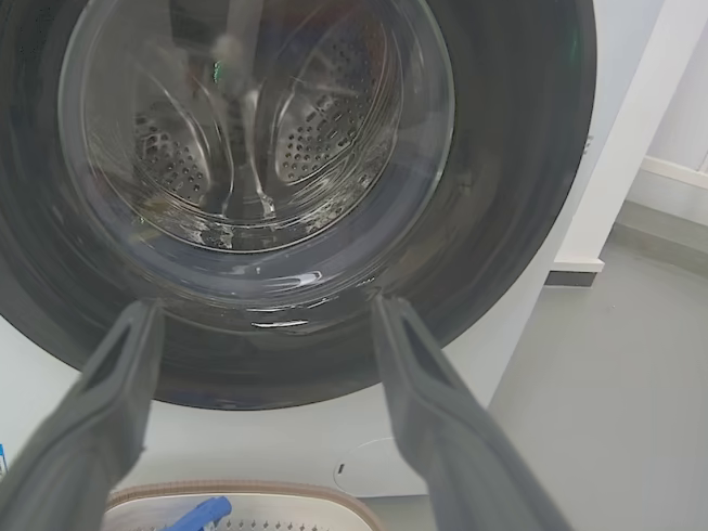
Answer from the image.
How far away does the point at (34, 333) sit from the point where this was shot? (in cm) Round it.
=> 41
The point at (504, 129) or the point at (697, 509): which one is nearer the camera?
=> point at (504, 129)
Does the point at (209, 309) appear deeper in the image than the point at (93, 62)? Answer yes or no.
=> yes
Is the gap between the camera and the point at (237, 93) smaller than 20 centimetres? Answer yes or no.
=> no
Give me the range from the camera to the point at (150, 142). (in cm) Round it.
=> 43
